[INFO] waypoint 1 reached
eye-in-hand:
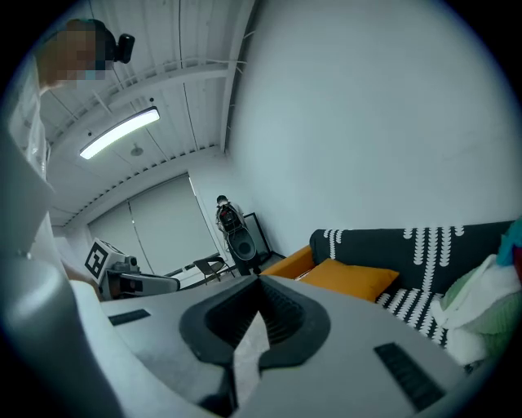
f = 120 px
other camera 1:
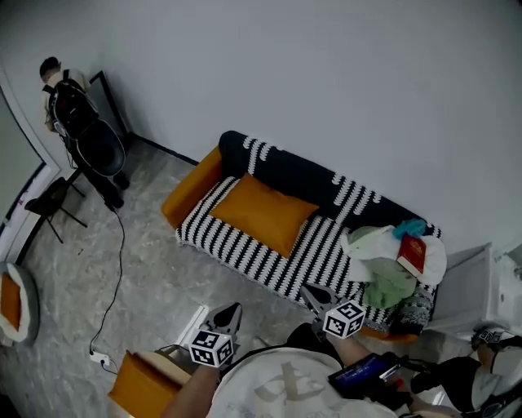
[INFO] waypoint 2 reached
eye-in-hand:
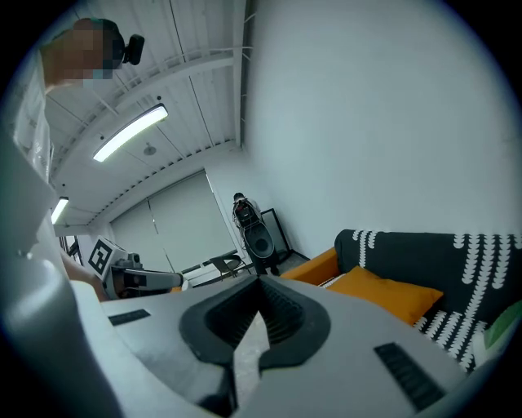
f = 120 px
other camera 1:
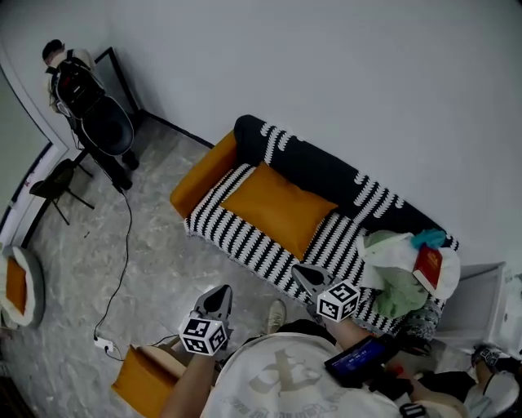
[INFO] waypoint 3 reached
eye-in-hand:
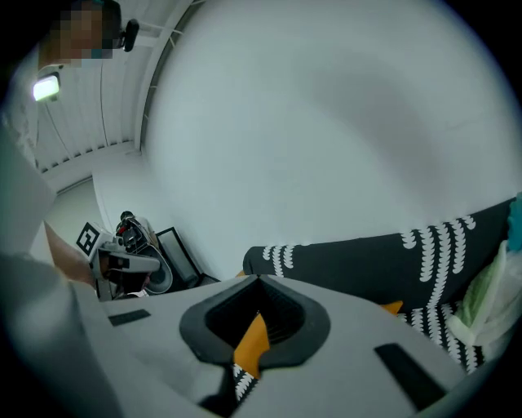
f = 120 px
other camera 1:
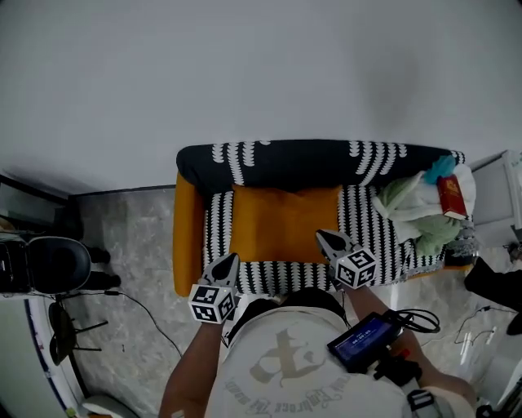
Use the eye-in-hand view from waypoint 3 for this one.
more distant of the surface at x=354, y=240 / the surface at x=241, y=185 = surface at x=241, y=185
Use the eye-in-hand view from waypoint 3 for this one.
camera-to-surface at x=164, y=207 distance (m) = 1.714
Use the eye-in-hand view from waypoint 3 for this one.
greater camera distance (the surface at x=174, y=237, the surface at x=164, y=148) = surface at x=174, y=237
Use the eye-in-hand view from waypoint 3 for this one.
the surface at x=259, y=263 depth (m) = 0.639
